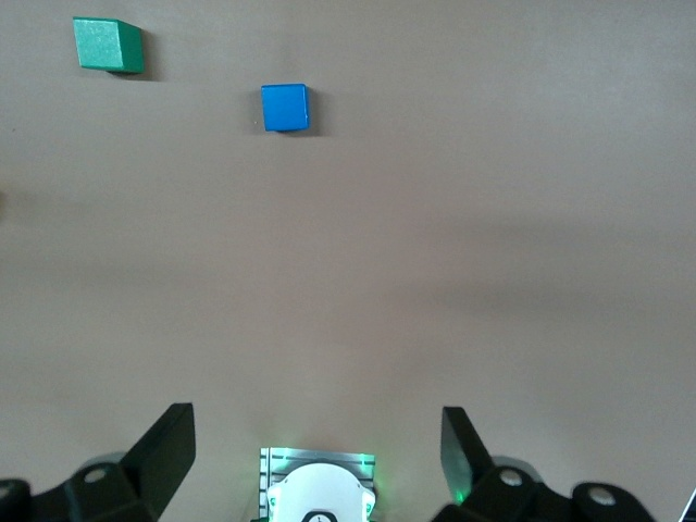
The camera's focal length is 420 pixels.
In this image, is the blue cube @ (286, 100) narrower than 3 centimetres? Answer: no
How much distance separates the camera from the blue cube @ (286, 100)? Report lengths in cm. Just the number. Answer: 47.6
